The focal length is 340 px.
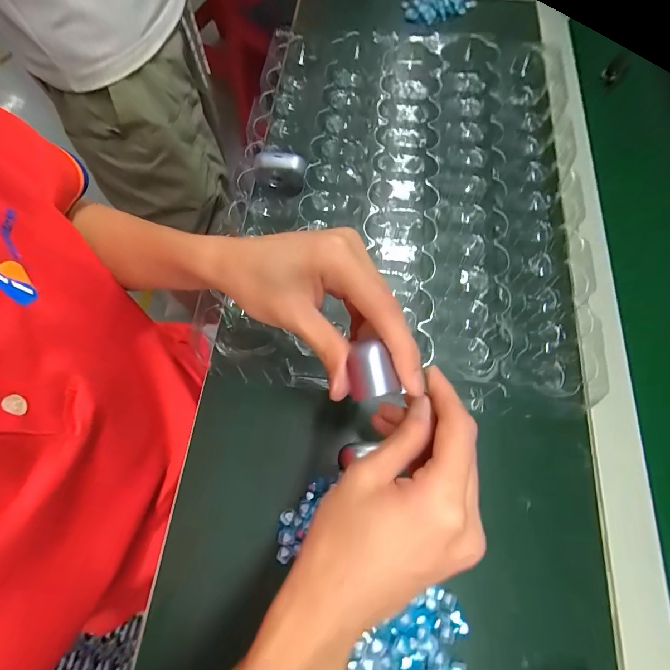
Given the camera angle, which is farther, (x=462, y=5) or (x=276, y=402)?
(x=462, y=5)

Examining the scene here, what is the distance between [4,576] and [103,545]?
0.082m

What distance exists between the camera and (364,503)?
0.164m

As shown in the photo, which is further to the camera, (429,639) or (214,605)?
(214,605)

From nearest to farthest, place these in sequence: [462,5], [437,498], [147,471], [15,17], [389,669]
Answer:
[437,498] → [389,669] → [147,471] → [15,17] → [462,5]

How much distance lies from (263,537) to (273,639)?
0.648 ft

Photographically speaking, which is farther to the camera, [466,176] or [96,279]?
[466,176]

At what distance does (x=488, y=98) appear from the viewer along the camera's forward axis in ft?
1.324

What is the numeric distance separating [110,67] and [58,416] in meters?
0.424

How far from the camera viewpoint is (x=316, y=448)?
350mm

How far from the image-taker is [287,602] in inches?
6.43

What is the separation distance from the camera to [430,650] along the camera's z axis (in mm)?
246

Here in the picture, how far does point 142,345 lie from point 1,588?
0.190 m

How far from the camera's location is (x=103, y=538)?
0.254 m

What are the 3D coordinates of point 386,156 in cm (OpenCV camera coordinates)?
(6.0, -21.1, 40.5)

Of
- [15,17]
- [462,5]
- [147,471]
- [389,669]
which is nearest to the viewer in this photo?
[389,669]

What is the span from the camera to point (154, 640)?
289mm

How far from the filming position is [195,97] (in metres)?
0.521

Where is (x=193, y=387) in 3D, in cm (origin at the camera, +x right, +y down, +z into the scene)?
(-16.1, 5.9, 39.1)

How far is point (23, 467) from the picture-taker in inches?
7.26

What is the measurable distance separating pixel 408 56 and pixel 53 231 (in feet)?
1.503

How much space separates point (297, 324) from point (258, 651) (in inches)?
6.26

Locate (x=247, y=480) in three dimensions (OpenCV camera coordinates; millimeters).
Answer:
(-89, 147, 348)
